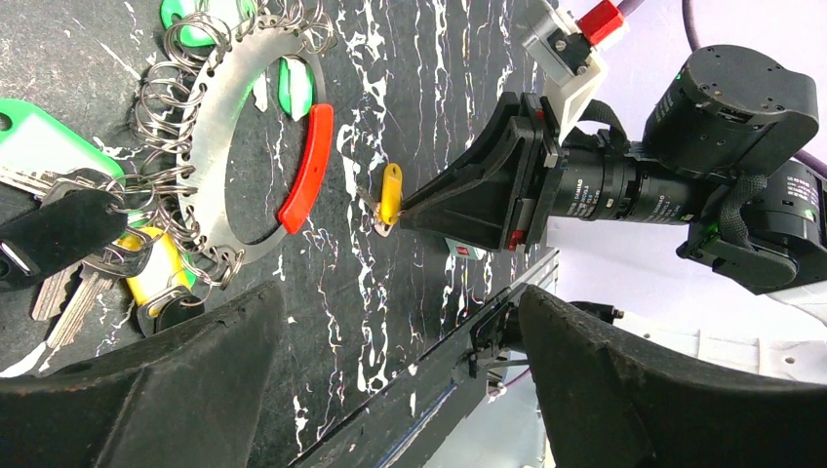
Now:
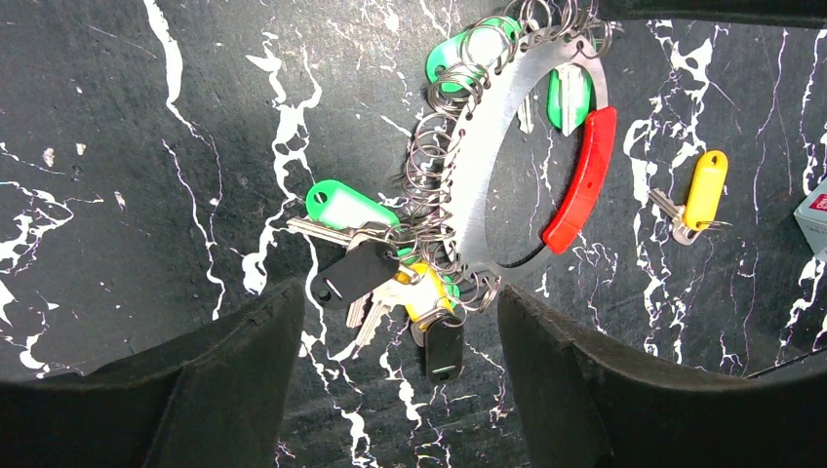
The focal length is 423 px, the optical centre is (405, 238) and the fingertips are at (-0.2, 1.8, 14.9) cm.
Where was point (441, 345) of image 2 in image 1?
[177, 333]
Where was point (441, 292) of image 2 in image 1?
[177, 266]
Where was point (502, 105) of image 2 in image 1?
[242, 74]
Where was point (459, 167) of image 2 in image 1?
[199, 125]
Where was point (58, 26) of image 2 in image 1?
out of view
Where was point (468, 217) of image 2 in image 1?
[206, 185]
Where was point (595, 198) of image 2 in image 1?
[319, 184]
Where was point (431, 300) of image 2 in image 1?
[164, 277]
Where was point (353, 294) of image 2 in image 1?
[50, 265]
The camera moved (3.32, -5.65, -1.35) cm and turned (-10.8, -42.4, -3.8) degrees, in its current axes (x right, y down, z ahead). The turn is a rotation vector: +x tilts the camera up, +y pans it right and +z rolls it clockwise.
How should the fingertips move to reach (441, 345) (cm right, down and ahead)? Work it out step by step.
Match in image 1: (177, 333)
Lens distortion: small
Without the rotation = (177, 333) rotated by (10.8, 42.4, 3.8) degrees = (510, 240)
Parallax in y = 240 - 345 = -105 px
Pixels from centre = 240 - 238 = 2 px
Depth = (focal length * move down - pixels from centre * move ahead) / parallax = (423 * (-5.65) - 2 * (-1.35)) / (-105) = (-2389.95 - (-2.7)) / (-105) = -2387.25 / (-105) = 22.7 cm
Right of the camera = (x - centre x) * depth / focal length = (441 - 405) * 22.7 / 423 = 1.9 cm
Down from the camera = (y - centre y) * depth / focal length = (345 - 238) * 22.7 / 423 = 5.7 cm
Offset = (right, down, depth) - fingertips = (1.9, 5.7, 22.7) - (-0.2, 1.8, 14.9) = (2.1, 3.9, 7.8) cm
Between the fingers? no
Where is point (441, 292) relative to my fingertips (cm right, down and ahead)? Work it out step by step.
Match in image 1: (177, 266)
Lens distortion: small
Without the rotation = (177, 266) rotated by (10.8, 42.4, 3.8) degrees = (513, 180)
Parallax in y = 180 - 292 = -112 px
Pixels from centre = 180 - 238 = -58 px
Depth = (focal length * move down - pixels from centre * move ahead) / parallax = (423 * (-5.65) - (-58) * (-1.35)) / (-112) = (-2389.95 - 78.3) / (-112) = -2468.25 / (-112) = 22.0 cm
Right of the camera = (x - centre x) * depth / focal length = (441 - 405) * 22.0 / 423 = 1.9 cm
Down from the camera = (y - centre y) * depth / focal length = (292 - 238) * 22.0 / 423 = 2.8 cm
Offset = (right, down, depth) - fingertips = (1.9, 2.8, 22.0) - (-0.2, 1.8, 14.9) = (2.1, 1.0, 7.1) cm
Between the fingers? no
